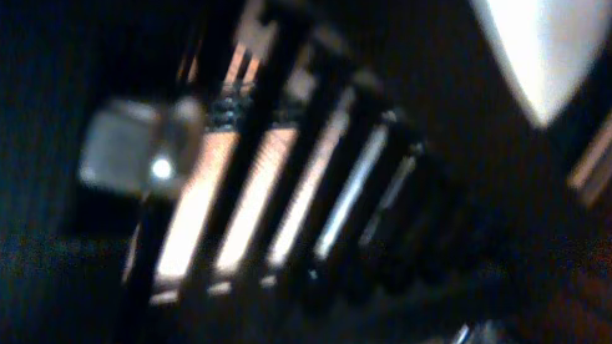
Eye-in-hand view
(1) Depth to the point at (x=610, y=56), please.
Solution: It's about 7.7 centimetres away.
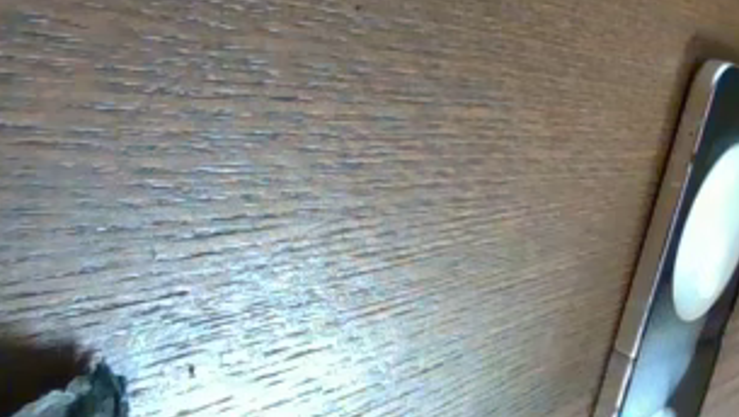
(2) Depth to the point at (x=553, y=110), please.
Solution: It's about 16.0 centimetres away.
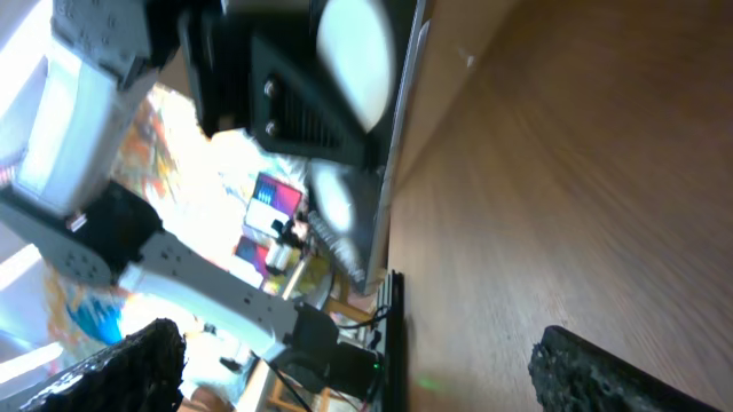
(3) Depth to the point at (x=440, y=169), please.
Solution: It's about 70.8 centimetres away.
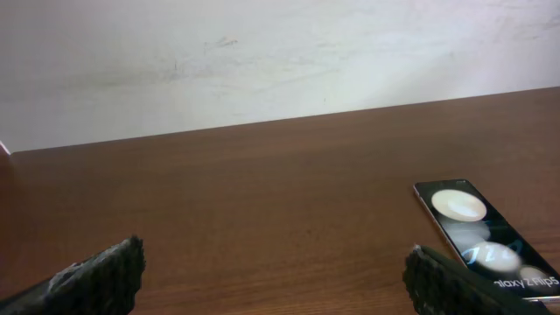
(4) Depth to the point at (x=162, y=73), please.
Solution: It's about 56.7 centimetres away.
